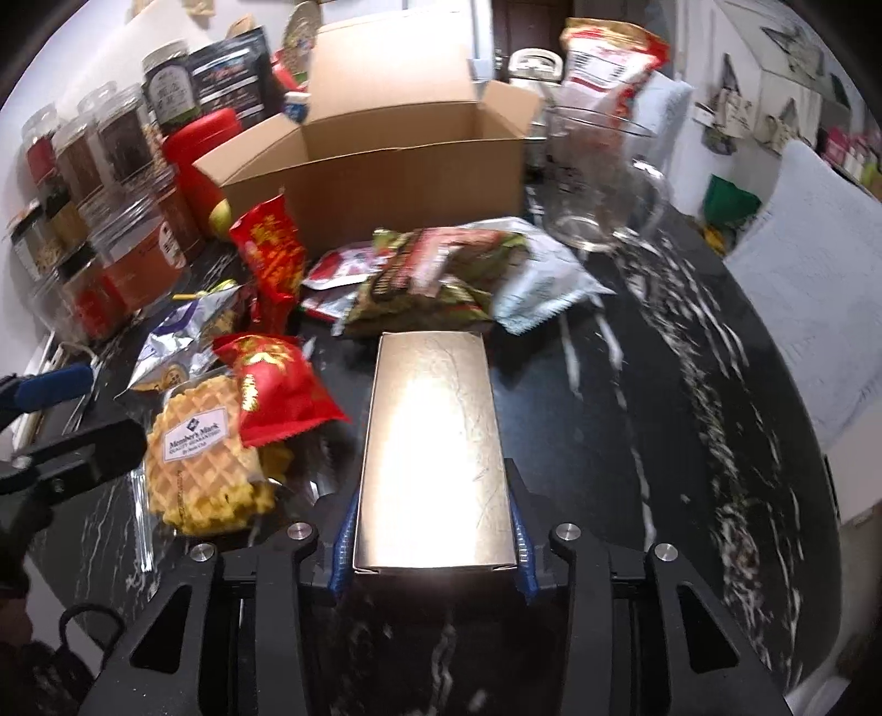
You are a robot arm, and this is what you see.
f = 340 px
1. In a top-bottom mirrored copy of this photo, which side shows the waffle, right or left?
left
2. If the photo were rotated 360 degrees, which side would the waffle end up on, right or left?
left
